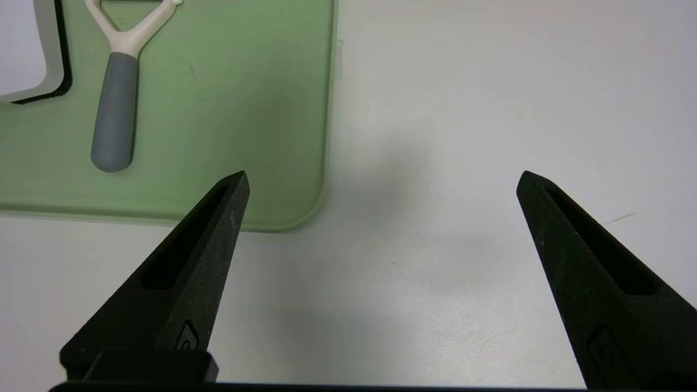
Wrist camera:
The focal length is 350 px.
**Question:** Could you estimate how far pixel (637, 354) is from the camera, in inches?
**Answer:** That's 2.5 in.

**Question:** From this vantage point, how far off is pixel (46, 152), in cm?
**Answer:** 26.4 cm.

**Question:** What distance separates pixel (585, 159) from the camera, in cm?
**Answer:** I'd estimate 24.0 cm.

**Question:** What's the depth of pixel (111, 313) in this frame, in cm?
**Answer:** Maybe 6.4 cm.

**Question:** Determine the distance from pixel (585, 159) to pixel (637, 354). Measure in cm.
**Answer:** ~21.5 cm

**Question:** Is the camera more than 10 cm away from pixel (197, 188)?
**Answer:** Yes.

